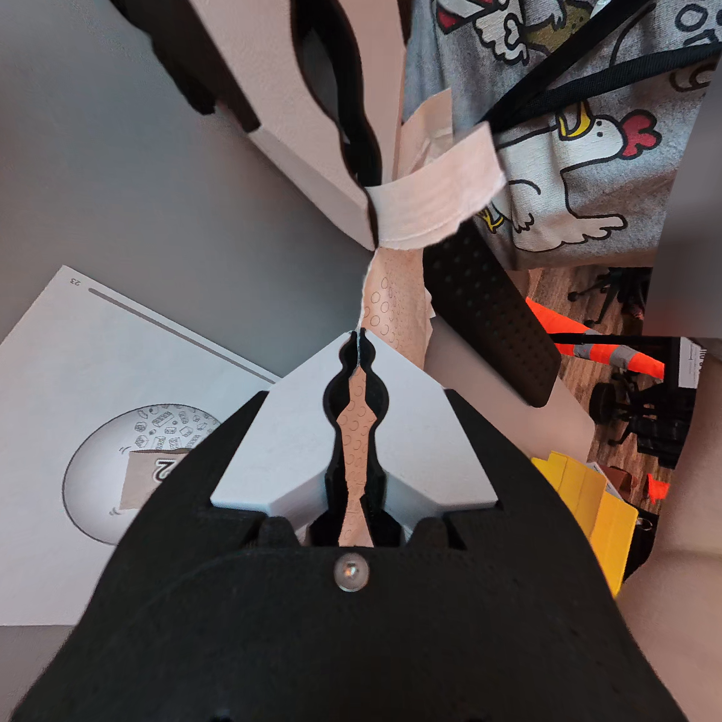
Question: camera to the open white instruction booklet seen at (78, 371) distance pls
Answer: 6.5 inches

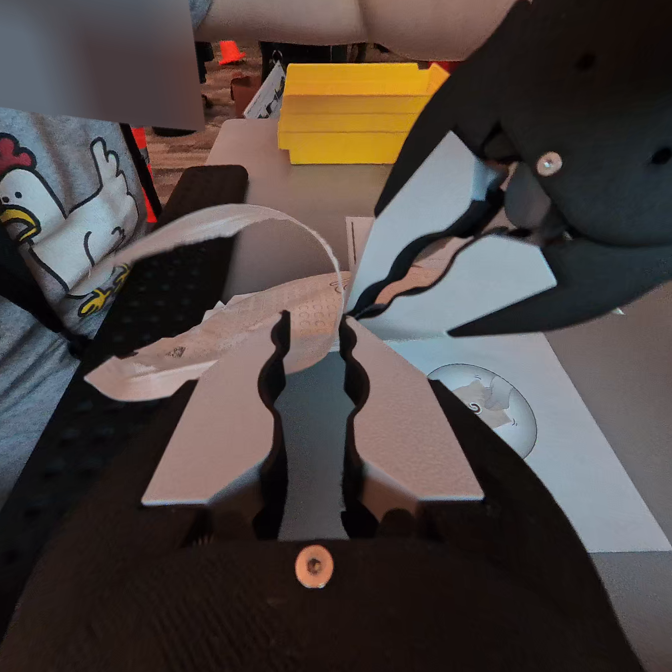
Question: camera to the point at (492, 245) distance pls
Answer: 4.4 inches

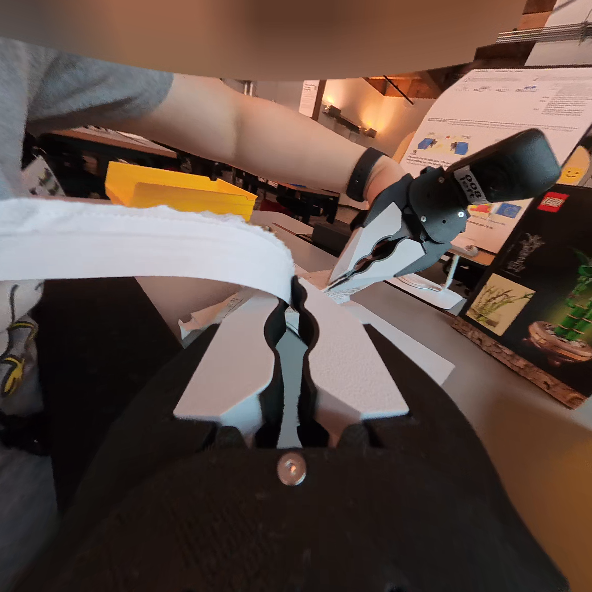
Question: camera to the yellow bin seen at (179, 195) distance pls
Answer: 20.6 inches

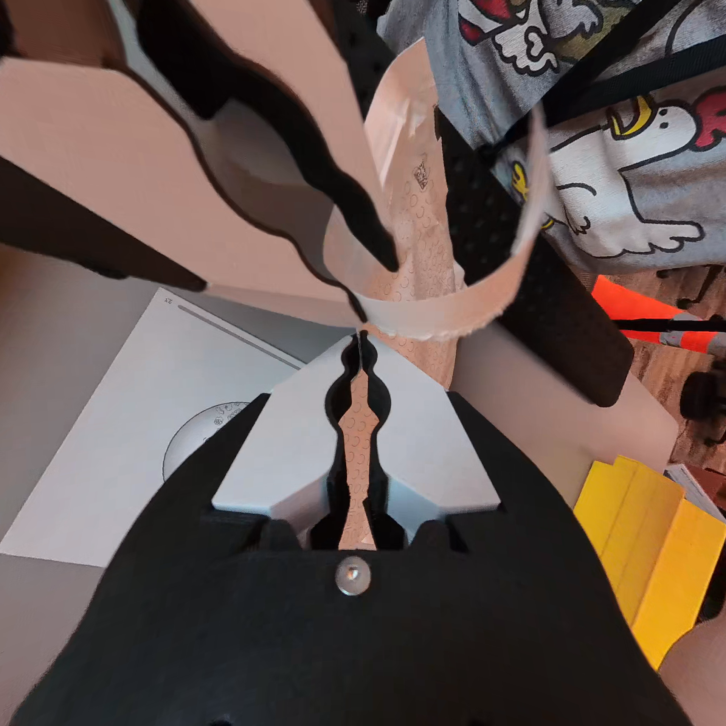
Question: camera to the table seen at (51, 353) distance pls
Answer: 6.8 inches

